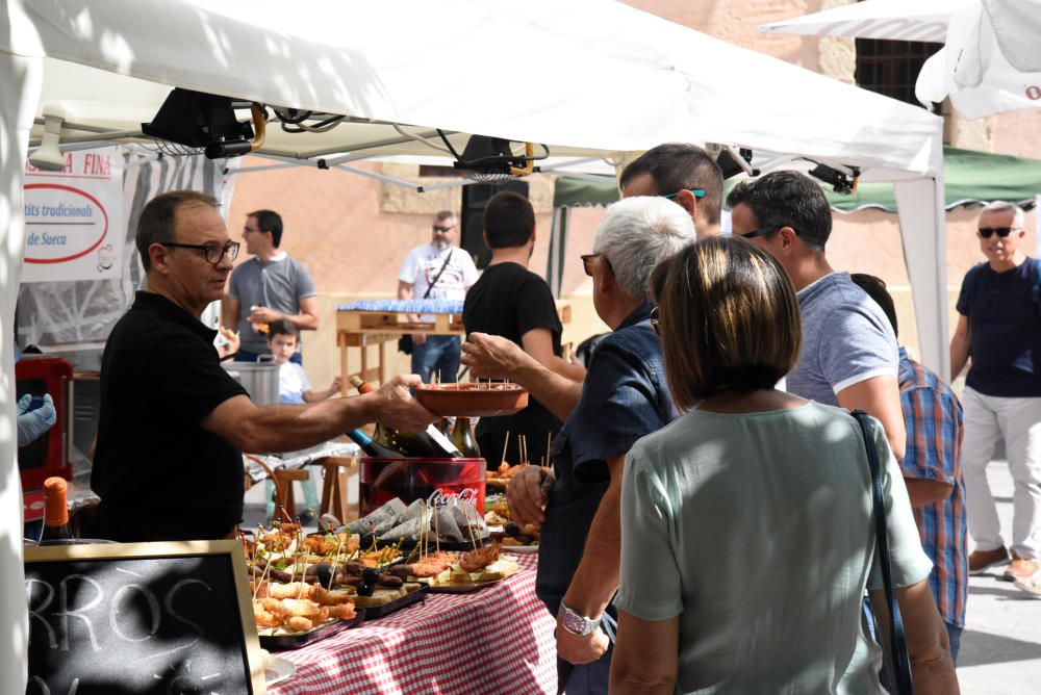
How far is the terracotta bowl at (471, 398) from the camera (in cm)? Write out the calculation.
Endpoints: (415, 398), (528, 398)
Real size ≈ 29.9 cm
Apparent size = 528 − 415 = 113 px
Focal length ≈ 1250 px
Distance from the camera = focal length × real size ÷ apparent size = 1250 × 29.9 ÷ 113 = 330.8 cm
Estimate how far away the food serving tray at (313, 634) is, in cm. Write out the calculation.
Endpoints: (261, 646), (364, 619)
Real size ≈ 23.4 cm
Apparent size = √((364 − 261)² + (646 − 619)²) = 106 px
Distance from the camera = focal length × real size ÷ apparent size = 1250 × 23.4 ÷ 106 = 275.9 cm
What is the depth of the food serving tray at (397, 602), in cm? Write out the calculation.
Endpoints: (364, 617), (427, 591)
Real size ≈ 17.1 cm
Apparent size = √((427 − 364)² + (617 − 591)²) = 68 px
Distance from the camera = focal length × real size ÷ apparent size = 1250 × 17.1 ÷ 68 = 314.3 cm
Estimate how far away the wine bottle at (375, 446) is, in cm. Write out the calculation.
Endpoints: (352, 430), (398, 457)
Real size ≈ 17.3 cm
Apparent size = √((398 − 352)² + (457 − 430)²) = 53 px
Distance from the camera = focal length × real size ÷ apparent size = 1250 × 17.3 ÷ 53 = 408.0 cm
